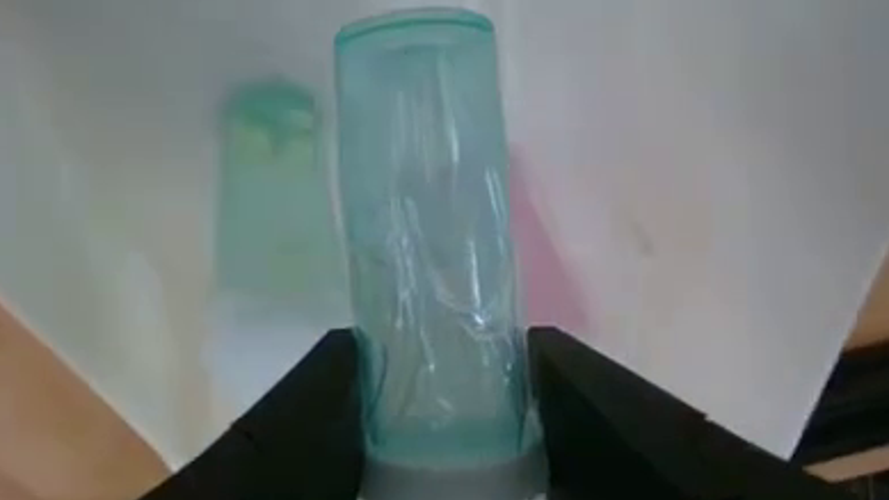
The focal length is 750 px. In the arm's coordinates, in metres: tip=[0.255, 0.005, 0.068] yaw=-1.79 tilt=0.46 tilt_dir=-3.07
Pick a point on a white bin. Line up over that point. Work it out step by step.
White bin: at (748, 90)
Where the gripper would land: (379, 70)
Error right in the picture ≈ 0.095 m
Error up in the picture ≈ -0.016 m
Picture right, in the arm's axes = (cos(yaw), sin(yaw)) = (cos(-1.79), sin(-1.79)) = (-0.217, -0.976)
Picture up, in the arm's axes = (-sin(yaw), cos(yaw)) = (0.976, -0.217)
Move = error right × picture right + error up × picture up = 0.095 × (-0.217, -0.976) + (-0.016) × (0.976, -0.217) = (-0.036, -0.089) m
New position = tip + move = (0.255, 0.005) + (-0.036, -0.089) = (0.219, -0.084) m
Distance to move = √((-0.036)² + (-0.089)²) = 0.096 m
Lined up to begin with (within 0.02 m)? 0.096 ≥ 0.02, so no
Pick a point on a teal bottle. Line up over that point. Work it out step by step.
Teal bottle: at (435, 247)
Where the gripper would land: (379, 70)
Error right in the picture ≈ -0.002 m
Error up in the picture ≈ 0.019 m (measured parallel to the ground, though from here the point appears below the landing spot)
Picture right, in the arm's axes = (cos(yaw), sin(yaw)) = (cos(-1.79), sin(-1.79)) = (-0.217, -0.976)
Picture up, in the arm's axes = (-sin(yaw), cos(yaw)) = (0.976, -0.217)
Move = error right × picture right + error up × picture up = -0.002 × (-0.217, -0.976) + 0.019 × (0.976, -0.217) = (0.019, -0.002) m
New position = tip + move = (0.255, 0.005) + (0.019, -0.002) = (0.274, 0.003) m
Distance to move = √(0.019² + (-0.002)²) = 0.019 m
Lined up to begin with (within 0.02 m)? 0.019 < 0.02, so yes
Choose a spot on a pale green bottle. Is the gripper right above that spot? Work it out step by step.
Pale green bottle: at (268, 179)
Where the gripper would land: (379, 70)
Error right in the picture ≈ -0.027 m
Error up in the picture ≈ -0.027 m
Picture right, in the arm's axes = (cos(yaw), sin(yaw)) = (cos(-1.79), sin(-1.79)) = (-0.217, -0.976)
Picture up, in the arm's axes = (-sin(yaw), cos(yaw)) = (0.976, -0.217)
Move = error right × picture right + error up × picture up = -0.027 × (-0.217, -0.976) + (-0.027) × (0.976, -0.217) = (-0.020, 0.032) m
New position = tip + move = (0.255, 0.005) + (-0.020, 0.032) = (0.235, 0.037) m
Distance to move = √((-0.020)² + 0.032²) = 0.038 m
Lined up (within 0.02 m)? 0.038 ≥ 0.02, so no
